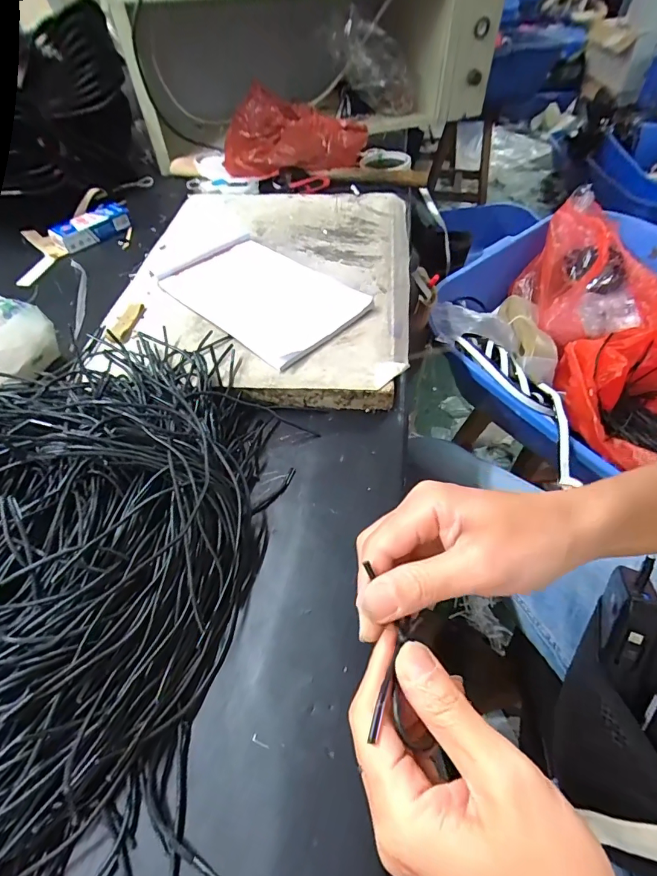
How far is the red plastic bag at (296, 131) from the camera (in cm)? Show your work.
Opposite edges: (226, 134), (368, 134)
Actual size ≈ 24.6 cm
Size in pixels = 368 - 226 = 142 px
Focal length ≈ 420 px
Depth = focal length * actual size / size in pixels = 420 * 24.6 / 142 = 72.8 cm
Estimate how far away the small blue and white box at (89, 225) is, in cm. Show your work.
Opposite edges: (54, 242), (127, 209)
Actual size ≈ 11.4 cm
Size in pixels = sqrt((127 - 54)^2 + (242 - 209)^2) = 80 px
Depth = focal length * actual size / size in pixels = 420 * 11.4 / 80 = 59.9 cm
